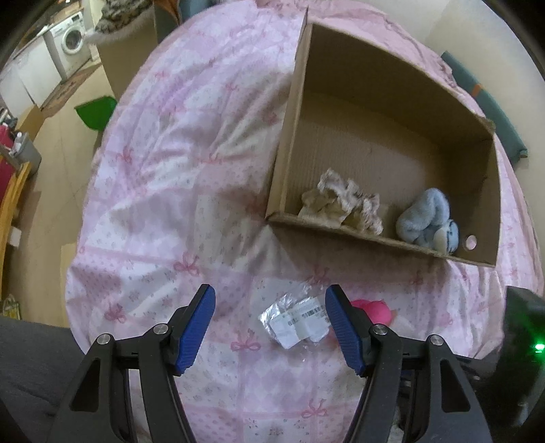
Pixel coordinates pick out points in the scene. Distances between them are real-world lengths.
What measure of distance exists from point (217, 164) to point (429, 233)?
25.9cm

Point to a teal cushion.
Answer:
(487, 106)

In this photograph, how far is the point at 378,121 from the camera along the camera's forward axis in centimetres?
22.5

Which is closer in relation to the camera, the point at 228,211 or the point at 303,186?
the point at 228,211

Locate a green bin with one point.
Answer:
(97,111)

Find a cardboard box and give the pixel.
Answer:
(290, 112)

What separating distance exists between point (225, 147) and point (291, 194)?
94 millimetres

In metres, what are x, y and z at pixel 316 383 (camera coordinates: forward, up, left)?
(0.151, -0.138, -0.042)

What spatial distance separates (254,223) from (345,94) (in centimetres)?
19.7

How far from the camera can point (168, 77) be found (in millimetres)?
207

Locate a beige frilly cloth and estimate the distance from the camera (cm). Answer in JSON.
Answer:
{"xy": [341, 204], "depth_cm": 15.7}

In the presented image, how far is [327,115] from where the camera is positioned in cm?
22.0

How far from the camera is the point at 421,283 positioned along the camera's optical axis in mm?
204

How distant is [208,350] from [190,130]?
0.235m

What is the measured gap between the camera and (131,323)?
0.481 feet

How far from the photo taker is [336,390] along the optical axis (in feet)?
0.486

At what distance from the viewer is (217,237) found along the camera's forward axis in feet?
0.605

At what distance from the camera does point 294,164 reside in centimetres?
21.6

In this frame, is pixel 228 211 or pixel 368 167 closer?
pixel 228 211

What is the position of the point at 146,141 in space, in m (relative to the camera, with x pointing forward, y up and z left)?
(0.210, 0.112, 0.152)

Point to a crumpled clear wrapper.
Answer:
(296,317)

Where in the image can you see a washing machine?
(73, 41)

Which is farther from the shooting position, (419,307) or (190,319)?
(419,307)
